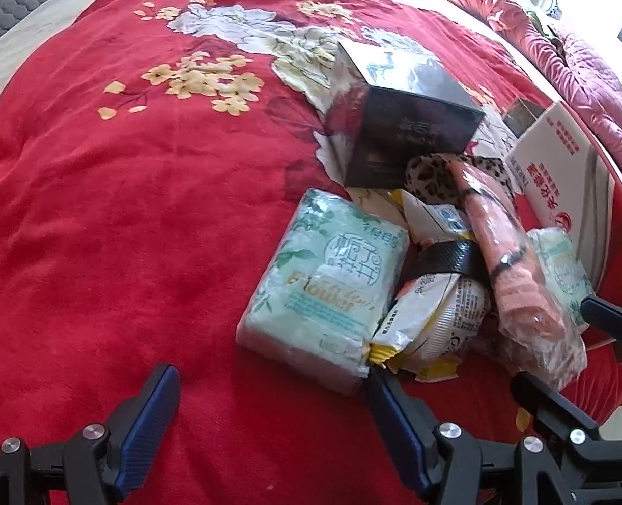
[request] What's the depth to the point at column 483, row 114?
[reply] around 14.9 cm
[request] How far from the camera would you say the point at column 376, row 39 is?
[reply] around 32.0 cm
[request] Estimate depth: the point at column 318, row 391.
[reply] around 11.4 cm
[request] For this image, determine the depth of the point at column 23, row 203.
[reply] around 11.1 cm
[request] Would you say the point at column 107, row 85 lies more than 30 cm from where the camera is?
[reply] no
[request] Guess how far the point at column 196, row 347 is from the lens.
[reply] around 11.1 cm
